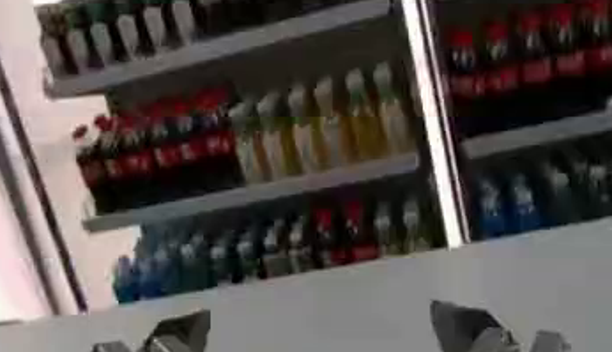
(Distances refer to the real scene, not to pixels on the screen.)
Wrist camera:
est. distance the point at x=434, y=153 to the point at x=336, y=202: 0.4 meters
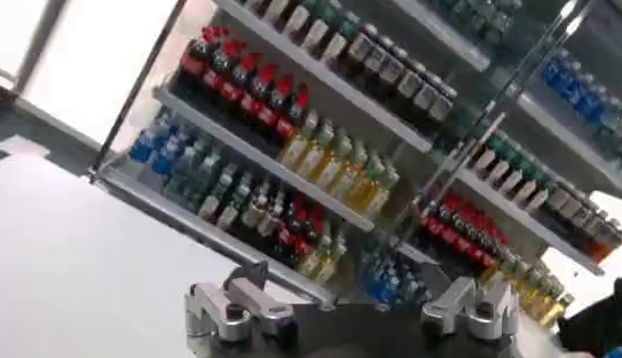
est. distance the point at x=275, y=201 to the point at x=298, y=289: 0.3 meters
